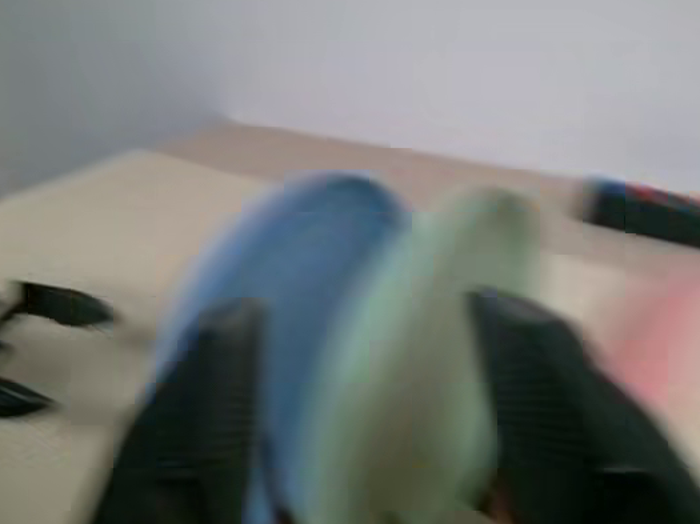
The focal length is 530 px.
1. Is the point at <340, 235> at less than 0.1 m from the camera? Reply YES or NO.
NO
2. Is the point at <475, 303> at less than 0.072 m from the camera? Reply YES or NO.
NO
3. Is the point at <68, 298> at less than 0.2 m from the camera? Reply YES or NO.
NO
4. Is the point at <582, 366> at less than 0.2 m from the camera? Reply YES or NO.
YES
